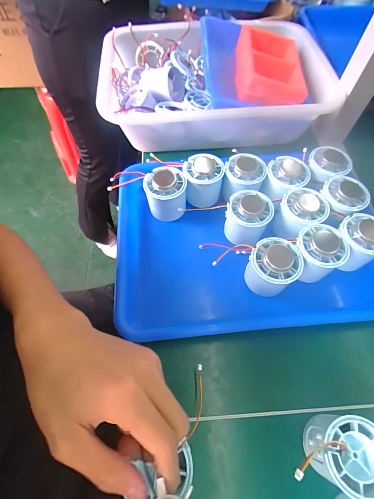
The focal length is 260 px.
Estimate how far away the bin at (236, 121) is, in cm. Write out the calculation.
Endpoints: (96, 102), (345, 92)
Physical span ≈ 42.5 cm
Span in pixels = √((345 - 96)² + (102 - 92)²) = 249 px
Depth = focal length × physical span / span in pixels = 260 × 42.5 / 249 = 44.4 cm
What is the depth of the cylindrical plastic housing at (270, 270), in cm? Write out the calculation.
Endpoints: (246, 267), (303, 267)
Physical span ≈ 6.7 cm
Span in pixels = 303 - 246 = 57 px
Depth = focal length × physical span / span in pixels = 260 × 6.7 / 57 = 30.6 cm
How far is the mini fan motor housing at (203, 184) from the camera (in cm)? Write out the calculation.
Endpoints: (203, 153), (203, 208)
Physical span ≈ 7.7 cm
Span in pixels = 208 - 153 = 55 px
Depth = focal length × physical span / span in pixels = 260 × 7.7 / 55 = 36.4 cm
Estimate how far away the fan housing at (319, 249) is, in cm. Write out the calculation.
Endpoints: (318, 224), (318, 281)
Physical span ≈ 6.8 cm
Span in pixels = 281 - 224 = 57 px
Depth = focal length × physical span / span in pixels = 260 × 6.8 / 57 = 31.0 cm
